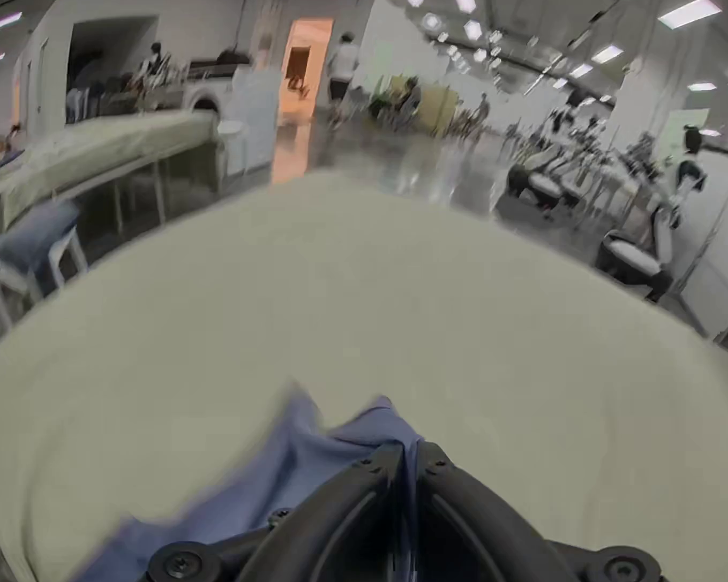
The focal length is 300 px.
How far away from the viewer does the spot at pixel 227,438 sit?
0.256 m

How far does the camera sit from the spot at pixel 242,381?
0.311 m

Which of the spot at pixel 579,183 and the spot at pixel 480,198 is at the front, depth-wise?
The spot at pixel 480,198

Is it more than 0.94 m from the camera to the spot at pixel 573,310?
No

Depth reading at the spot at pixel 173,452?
0.230 m

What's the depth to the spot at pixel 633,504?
0.205 m

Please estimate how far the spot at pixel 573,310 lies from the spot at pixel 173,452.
0.718 m

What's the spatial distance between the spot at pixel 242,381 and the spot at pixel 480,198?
3.191 m

